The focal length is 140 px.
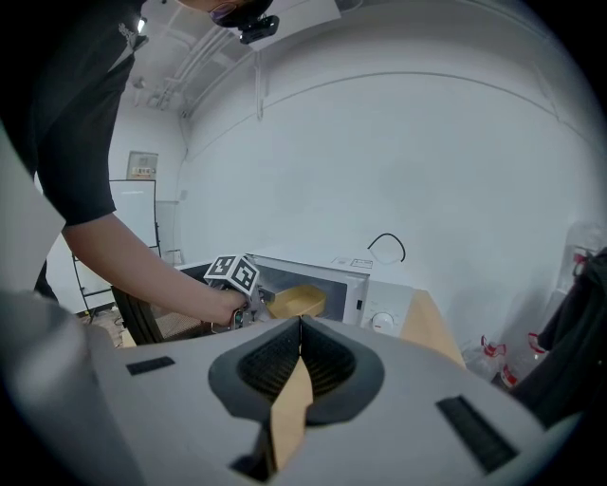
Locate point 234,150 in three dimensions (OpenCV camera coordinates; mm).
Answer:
(-637, -861, 1114)

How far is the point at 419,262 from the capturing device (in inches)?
25.36

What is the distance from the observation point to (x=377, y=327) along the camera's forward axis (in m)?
0.222

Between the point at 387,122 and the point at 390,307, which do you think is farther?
the point at 387,122

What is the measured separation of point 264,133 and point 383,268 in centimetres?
123.5

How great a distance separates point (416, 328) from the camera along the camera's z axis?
36.8 centimetres

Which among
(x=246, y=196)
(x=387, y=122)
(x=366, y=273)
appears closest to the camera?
(x=366, y=273)

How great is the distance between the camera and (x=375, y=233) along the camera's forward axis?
732 mm

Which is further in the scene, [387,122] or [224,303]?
[387,122]

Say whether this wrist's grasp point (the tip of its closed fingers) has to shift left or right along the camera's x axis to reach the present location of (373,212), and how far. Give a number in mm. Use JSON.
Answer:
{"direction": "right", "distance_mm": 380}

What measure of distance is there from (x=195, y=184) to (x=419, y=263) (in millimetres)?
2333

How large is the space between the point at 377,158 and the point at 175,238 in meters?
2.569

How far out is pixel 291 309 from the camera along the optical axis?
0.413 meters

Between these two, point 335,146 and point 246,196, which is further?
point 246,196

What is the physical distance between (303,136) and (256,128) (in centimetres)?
49.1

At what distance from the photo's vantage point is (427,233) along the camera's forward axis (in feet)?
1.984

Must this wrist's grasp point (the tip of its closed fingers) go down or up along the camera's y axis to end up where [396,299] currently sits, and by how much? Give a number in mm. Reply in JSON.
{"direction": "down", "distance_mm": 44}

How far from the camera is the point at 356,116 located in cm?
65.6

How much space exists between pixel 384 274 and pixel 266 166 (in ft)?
3.451

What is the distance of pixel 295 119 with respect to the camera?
82.1cm

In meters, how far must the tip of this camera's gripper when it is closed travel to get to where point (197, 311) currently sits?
0.209

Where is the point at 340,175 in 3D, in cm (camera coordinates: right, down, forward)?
(20.8, -39.5, 76.7)

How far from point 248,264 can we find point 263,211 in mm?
832

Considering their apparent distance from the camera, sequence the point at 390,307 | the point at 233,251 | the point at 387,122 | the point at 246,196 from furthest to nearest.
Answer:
the point at 233,251
the point at 246,196
the point at 387,122
the point at 390,307

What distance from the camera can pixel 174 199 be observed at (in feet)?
5.308

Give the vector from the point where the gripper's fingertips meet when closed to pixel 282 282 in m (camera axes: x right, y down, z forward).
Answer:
(-0.081, 0.104, 0.461)

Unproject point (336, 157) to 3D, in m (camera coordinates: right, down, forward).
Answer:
(0.190, -0.508, 0.756)
